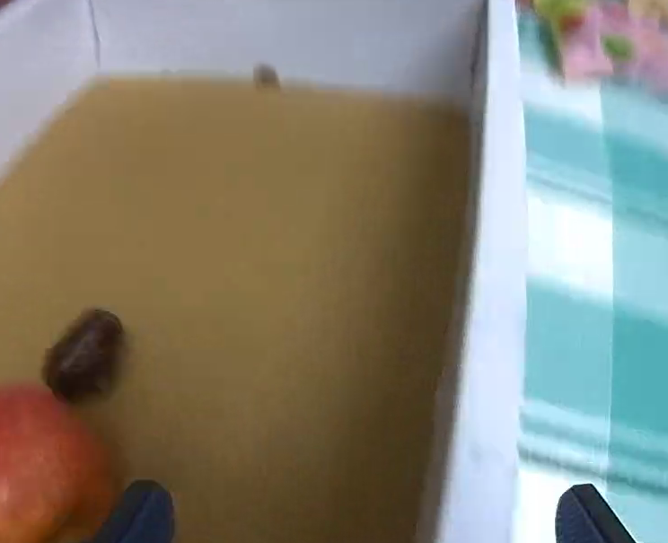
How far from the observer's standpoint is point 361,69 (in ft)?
1.151

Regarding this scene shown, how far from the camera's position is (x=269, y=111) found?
0.353m

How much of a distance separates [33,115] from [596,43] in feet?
1.400

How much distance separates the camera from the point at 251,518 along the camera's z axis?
18.7 cm

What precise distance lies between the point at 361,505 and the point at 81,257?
0.189 metres

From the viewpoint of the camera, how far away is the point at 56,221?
28.8 centimetres

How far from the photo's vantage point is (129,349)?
0.768 feet

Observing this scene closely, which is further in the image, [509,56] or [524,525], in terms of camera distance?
[509,56]

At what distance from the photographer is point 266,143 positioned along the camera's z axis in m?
0.330

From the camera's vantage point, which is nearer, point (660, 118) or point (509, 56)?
point (509, 56)

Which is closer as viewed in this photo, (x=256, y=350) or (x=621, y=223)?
(x=256, y=350)

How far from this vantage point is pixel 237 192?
300 mm

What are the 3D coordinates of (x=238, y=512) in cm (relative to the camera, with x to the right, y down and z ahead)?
(-3.6, 8.8, 18.8)

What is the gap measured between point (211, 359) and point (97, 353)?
0.049 m

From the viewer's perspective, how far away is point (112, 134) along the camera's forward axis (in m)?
0.340

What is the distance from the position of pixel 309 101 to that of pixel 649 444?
289 mm

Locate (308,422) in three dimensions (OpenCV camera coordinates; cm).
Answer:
(-1.0, 5.9, 21.3)
